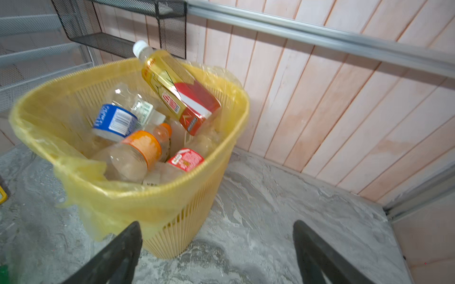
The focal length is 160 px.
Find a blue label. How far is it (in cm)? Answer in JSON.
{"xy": [116, 120], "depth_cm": 24.6}
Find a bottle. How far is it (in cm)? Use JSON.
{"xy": [130, 158], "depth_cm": 20.9}
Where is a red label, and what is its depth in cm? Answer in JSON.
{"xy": [187, 159], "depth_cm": 22.0}
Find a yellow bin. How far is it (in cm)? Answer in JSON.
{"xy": [52, 115], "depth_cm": 21.2}
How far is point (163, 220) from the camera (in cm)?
15.8
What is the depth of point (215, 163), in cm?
16.4
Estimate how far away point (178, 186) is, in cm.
13.1
